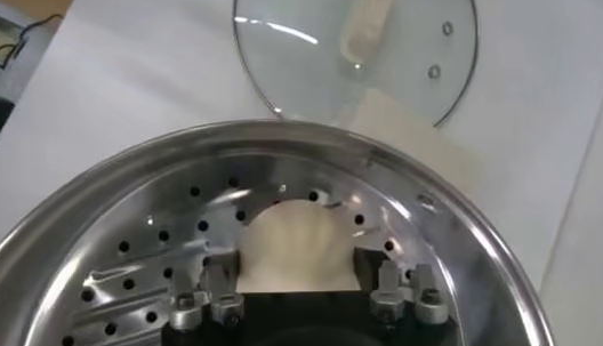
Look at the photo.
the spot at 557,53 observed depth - 48.0 cm
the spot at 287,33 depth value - 41.2 cm
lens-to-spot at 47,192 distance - 35.3 cm
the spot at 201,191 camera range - 25.7 cm
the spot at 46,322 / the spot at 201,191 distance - 13.0 cm
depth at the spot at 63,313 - 23.8 cm
